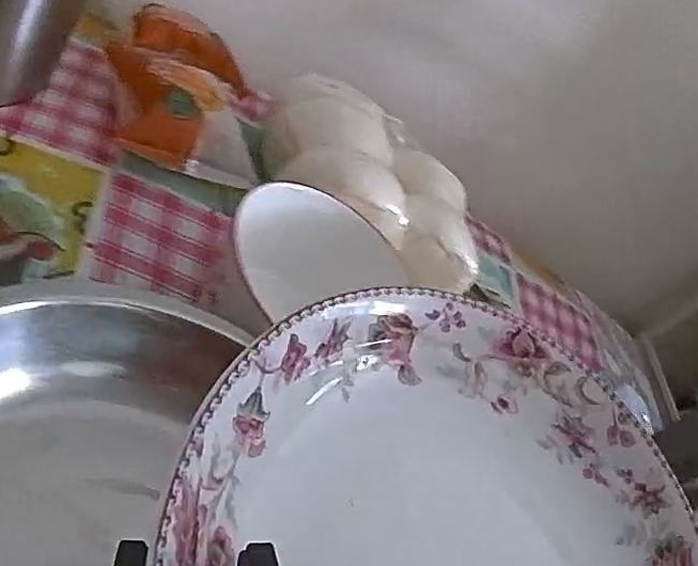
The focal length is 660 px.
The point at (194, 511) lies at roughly 11 cm from the camera.
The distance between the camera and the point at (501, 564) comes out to 17 cm.
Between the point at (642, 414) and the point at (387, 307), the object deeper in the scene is the point at (642, 414).
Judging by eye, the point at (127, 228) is 32 cm from the camera.
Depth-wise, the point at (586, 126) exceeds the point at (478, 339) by 43 cm.
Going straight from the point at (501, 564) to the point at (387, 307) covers 8 cm.
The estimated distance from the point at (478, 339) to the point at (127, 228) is 20 cm.
